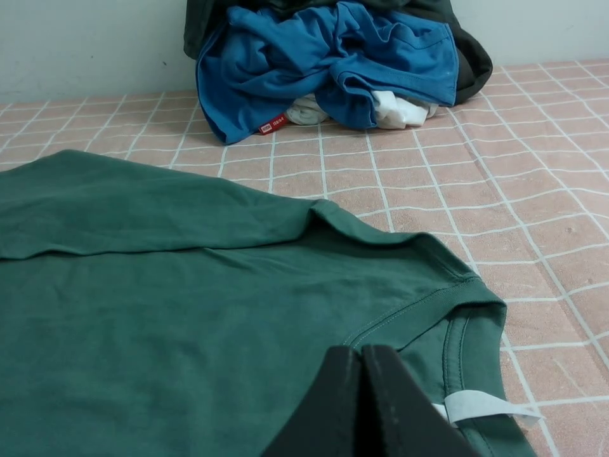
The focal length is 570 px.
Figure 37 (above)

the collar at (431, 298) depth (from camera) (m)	0.361
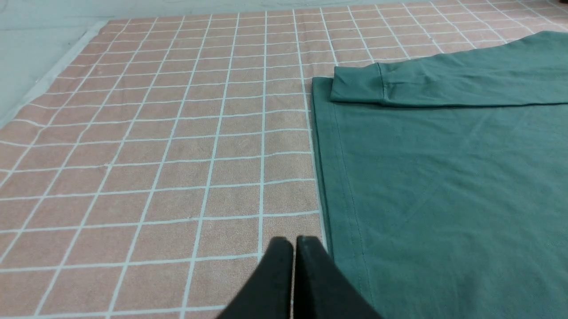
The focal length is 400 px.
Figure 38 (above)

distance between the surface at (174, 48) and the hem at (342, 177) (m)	0.385
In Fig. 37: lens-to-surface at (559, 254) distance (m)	0.394
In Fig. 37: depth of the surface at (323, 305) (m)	0.369
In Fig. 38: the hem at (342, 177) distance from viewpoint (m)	0.347
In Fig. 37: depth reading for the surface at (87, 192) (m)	0.485
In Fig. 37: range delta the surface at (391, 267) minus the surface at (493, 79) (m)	-0.310
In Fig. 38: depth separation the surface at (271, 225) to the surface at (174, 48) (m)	0.296
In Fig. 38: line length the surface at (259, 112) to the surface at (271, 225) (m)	0.171
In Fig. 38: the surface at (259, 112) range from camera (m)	0.443
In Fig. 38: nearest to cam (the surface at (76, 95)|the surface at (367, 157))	surface at (367, 157)
